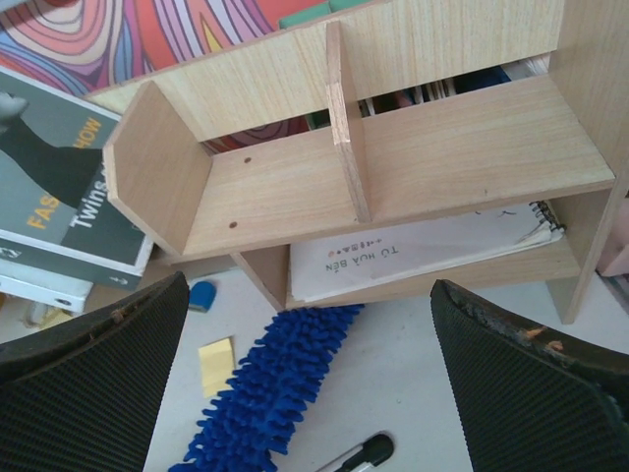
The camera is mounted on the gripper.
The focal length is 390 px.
**Is the white spiral book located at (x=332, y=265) less than 0.2 m away from the gripper tips or not? Yes or no?**
no

